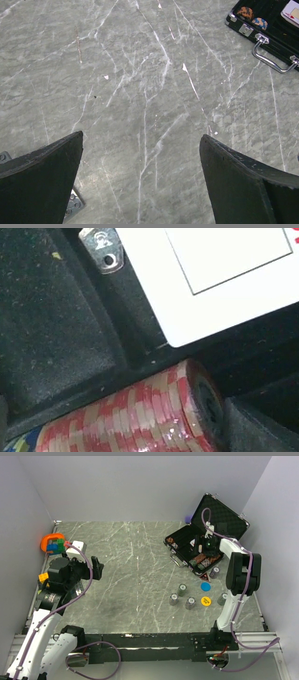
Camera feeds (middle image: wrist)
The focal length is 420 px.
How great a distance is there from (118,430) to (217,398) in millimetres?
41

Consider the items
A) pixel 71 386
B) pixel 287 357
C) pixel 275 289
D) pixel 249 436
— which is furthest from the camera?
pixel 71 386

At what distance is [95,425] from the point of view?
149 millimetres

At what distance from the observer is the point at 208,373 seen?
0.528 feet

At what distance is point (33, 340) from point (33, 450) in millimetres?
50

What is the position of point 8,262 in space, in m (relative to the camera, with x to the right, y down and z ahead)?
(-0.060, -0.033, 0.177)

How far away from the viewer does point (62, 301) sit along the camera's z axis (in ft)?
0.57

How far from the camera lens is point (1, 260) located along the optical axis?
6.99 inches

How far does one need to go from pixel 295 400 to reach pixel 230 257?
0.06 meters

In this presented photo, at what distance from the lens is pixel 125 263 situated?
6.48 inches

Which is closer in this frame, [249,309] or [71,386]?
[249,309]

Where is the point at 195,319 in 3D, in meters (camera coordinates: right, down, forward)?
(0.016, -0.007, 0.144)

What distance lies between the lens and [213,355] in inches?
6.34

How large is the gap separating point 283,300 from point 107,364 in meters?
0.08

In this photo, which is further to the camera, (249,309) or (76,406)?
(76,406)

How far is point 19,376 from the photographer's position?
19.1cm

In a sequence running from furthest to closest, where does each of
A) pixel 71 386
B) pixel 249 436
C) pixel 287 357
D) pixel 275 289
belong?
pixel 71 386
pixel 287 357
pixel 275 289
pixel 249 436

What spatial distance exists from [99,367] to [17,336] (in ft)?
0.14

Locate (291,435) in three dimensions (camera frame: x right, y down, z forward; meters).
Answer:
(0.036, 0.024, 0.106)

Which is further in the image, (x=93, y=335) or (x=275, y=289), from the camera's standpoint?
(x=93, y=335)

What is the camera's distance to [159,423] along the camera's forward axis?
0.14 meters

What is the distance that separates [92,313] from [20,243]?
0.139ft

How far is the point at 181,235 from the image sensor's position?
5.41 inches
